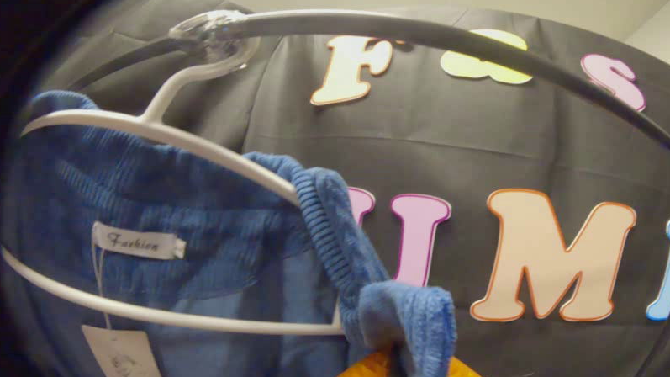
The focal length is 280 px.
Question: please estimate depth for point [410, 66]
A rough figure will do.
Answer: Approximately 25 in.

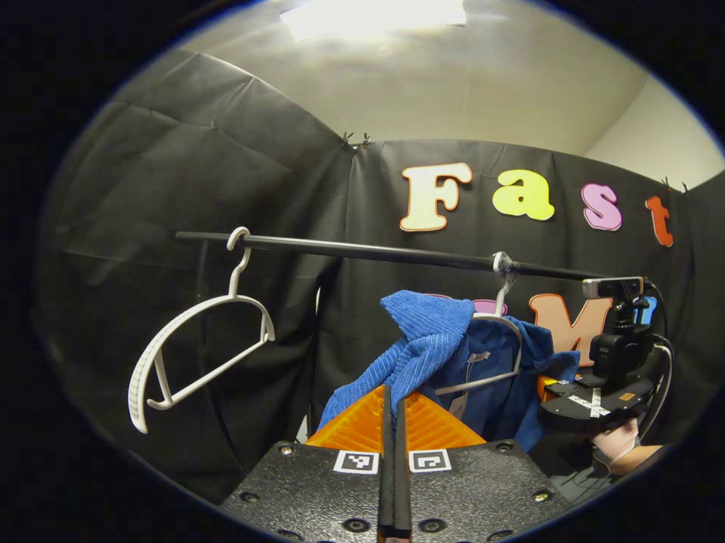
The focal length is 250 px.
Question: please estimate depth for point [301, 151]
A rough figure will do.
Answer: Approximately 29 in.

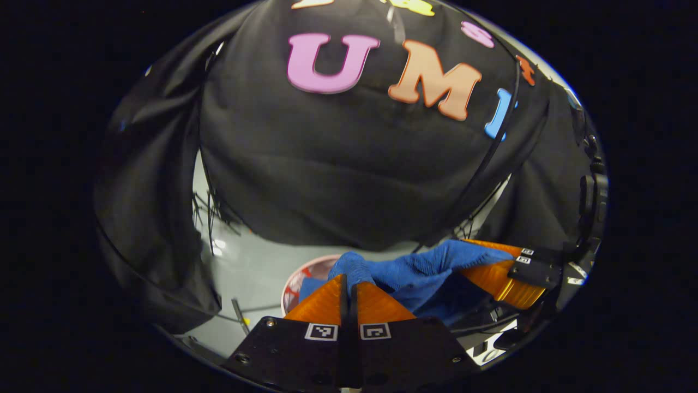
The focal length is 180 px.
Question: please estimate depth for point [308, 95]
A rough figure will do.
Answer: Approximately 18 in.

